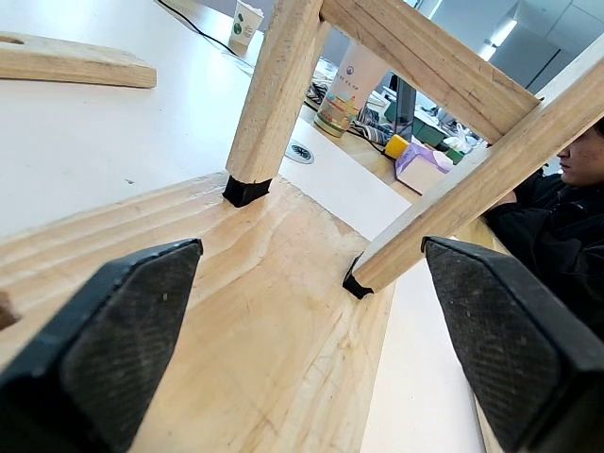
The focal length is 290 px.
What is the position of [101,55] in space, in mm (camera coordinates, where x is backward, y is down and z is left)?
(-240, -153, 174)

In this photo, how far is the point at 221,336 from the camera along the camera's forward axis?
0.424 ft

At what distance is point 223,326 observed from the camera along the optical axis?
0.436ft

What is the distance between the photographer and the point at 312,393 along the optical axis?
0.132 meters

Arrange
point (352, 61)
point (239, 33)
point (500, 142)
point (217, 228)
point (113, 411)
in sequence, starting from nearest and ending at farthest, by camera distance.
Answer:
point (113, 411)
point (500, 142)
point (217, 228)
point (352, 61)
point (239, 33)

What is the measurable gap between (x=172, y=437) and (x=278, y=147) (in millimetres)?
160

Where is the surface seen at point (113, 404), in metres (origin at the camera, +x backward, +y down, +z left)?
(-0.058, 0.034, 0.040)

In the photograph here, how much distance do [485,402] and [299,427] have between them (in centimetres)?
7.7

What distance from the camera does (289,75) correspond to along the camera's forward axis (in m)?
0.154

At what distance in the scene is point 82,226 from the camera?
0.135 metres

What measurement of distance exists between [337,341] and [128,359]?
11.8 centimetres

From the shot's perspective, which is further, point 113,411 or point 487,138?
point 487,138

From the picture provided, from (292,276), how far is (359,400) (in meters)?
0.077

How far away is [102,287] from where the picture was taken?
0.061 meters

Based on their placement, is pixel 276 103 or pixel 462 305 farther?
pixel 276 103

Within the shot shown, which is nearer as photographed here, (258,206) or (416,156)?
(258,206)

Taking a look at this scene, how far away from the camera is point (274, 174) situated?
0.206 metres

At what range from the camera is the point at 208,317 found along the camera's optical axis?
0.435 feet

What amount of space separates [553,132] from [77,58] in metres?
0.310

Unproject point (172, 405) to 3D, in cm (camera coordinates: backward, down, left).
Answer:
(-10.2, 6.0, 4.8)

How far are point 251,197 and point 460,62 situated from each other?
0.146 meters

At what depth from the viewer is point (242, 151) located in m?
0.175

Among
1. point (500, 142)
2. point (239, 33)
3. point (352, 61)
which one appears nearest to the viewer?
point (500, 142)
